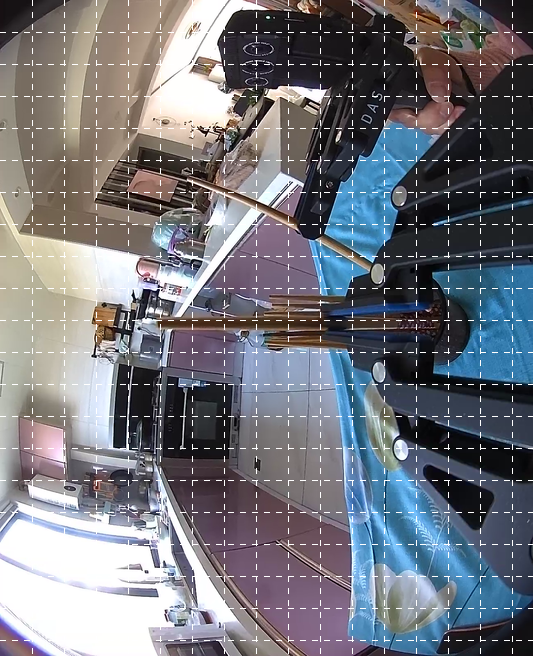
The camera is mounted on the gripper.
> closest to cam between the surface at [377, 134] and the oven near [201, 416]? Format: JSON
{"value": "surface at [377, 134]"}
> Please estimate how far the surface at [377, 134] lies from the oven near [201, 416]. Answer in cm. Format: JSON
{"value_cm": 236.2}
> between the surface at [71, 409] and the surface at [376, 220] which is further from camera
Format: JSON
{"value": "surface at [71, 409]"}
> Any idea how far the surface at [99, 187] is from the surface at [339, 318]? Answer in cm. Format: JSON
{"value_cm": 411.6}
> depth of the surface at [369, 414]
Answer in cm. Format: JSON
{"value_cm": 32.9}
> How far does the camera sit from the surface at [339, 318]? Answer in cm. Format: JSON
{"value_cm": 11.8}
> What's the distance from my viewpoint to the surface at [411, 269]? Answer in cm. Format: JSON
{"value_cm": 6.7}
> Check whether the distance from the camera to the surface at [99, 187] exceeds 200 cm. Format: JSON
{"value": true}
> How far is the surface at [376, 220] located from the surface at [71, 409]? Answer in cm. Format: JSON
{"value_cm": 296.0}
